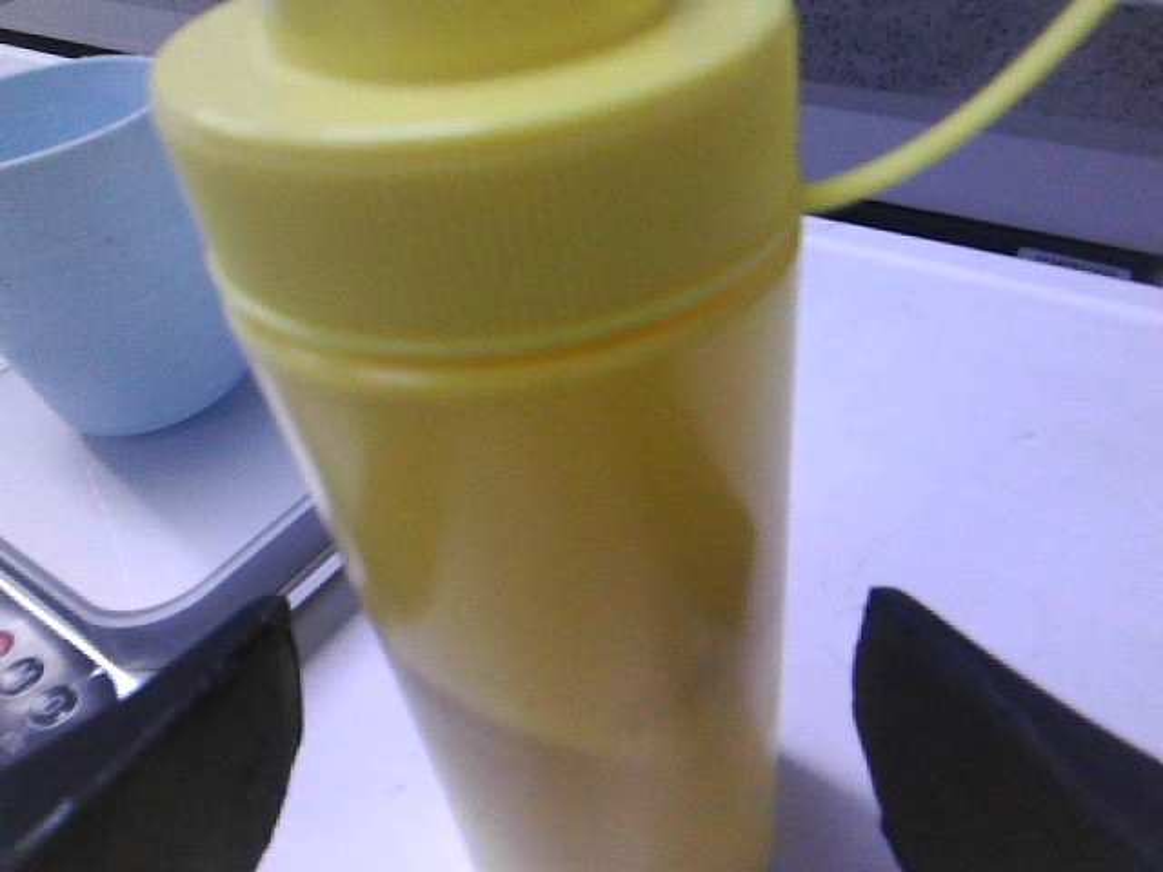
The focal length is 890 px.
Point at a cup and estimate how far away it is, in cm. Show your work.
Position in the image: (115, 331)
Edges: (33, 69), (146, 432)
Apparent span = √((146 − 33)² + (432 − 69)²) = 380 px
True span ≈ 10.3 cm
Depth = focal length × true span / apparent span = 890 × 10.3 / 380 = 24.1 cm
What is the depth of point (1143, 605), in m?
0.219
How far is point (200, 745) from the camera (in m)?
0.081
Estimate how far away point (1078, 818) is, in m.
0.069
